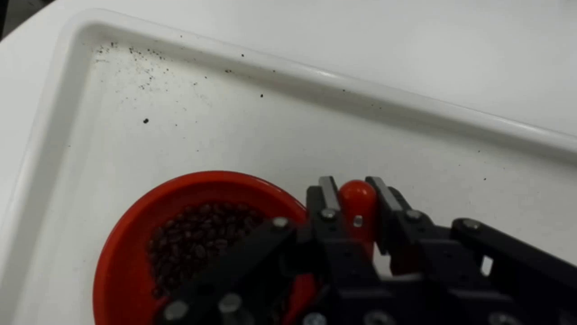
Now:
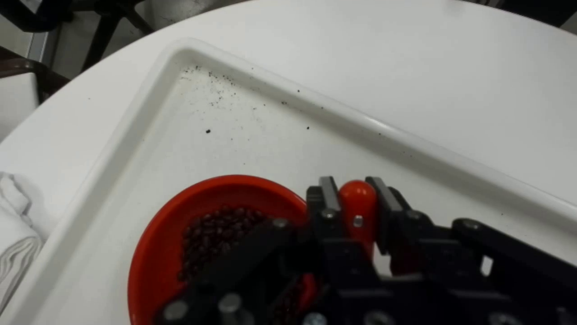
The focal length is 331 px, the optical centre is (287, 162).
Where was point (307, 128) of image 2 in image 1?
[261, 96]
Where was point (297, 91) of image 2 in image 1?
[241, 55]
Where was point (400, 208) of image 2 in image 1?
on the gripper
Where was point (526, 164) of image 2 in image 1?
[499, 94]
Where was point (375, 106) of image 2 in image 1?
[333, 57]
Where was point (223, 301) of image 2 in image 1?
on the gripper
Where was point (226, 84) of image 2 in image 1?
[154, 60]
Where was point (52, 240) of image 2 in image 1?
out of view
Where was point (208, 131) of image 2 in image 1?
[146, 120]
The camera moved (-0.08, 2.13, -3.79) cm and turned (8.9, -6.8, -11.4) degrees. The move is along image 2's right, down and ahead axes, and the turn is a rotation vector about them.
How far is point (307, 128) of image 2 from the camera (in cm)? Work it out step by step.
In image 1: (261, 96)
Lens distortion: small
Without the rotation = (261, 96) rotated by (-8.9, 6.8, 11.4) degrees = (309, 148)
Parallax in y = 148 - 128 = 20 px
Pixels from centre = 148 - 162 = -14 px
Depth = (focal length * move down - pixels from centre * move ahead) / parallax = (331 * 2.13 - (-14) * (-3.79)) / 20 = (705.03 - 53.06) / 20 = 651.97 / 20 = 32.6 cm
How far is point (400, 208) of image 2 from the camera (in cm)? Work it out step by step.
In image 1: it moves with the camera, so can't triangulate
Depth by eye ≈ 13.7 cm
